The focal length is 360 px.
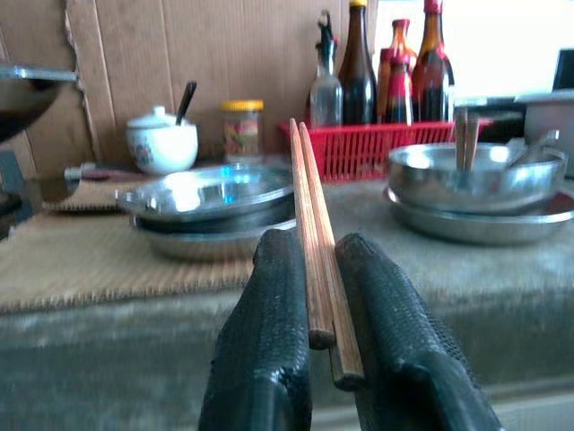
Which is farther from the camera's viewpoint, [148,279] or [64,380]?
[148,279]

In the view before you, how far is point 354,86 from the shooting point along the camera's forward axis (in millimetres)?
562

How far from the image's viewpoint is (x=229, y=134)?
0.634 metres

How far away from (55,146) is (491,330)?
750 mm

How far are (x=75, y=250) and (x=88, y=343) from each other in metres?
0.129

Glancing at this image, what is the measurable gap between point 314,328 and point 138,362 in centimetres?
17.4

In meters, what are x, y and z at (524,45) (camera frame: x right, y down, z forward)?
(0.501, -0.351, 0.772)

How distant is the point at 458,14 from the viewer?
733 mm

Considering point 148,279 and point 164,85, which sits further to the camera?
point 164,85

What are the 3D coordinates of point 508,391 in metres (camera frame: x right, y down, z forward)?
(0.155, 0.125, 0.254)

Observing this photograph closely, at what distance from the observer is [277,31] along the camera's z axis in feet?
2.217

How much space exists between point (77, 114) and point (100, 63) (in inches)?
4.03

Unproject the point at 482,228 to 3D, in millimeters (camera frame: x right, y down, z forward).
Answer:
(153, 13, 287)

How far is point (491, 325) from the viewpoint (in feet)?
0.769

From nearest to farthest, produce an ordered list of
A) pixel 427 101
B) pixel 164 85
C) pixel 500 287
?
1. pixel 500 287
2. pixel 427 101
3. pixel 164 85

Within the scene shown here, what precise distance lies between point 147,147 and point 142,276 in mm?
386

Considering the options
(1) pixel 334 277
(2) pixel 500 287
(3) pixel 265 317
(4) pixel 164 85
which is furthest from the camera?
(4) pixel 164 85

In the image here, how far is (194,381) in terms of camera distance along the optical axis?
21.6 centimetres

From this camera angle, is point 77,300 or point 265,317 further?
point 77,300

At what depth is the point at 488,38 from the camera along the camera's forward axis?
2.483 ft

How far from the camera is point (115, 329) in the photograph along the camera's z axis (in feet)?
0.675

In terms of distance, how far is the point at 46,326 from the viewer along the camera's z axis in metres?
0.208

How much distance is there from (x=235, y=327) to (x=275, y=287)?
0.035ft
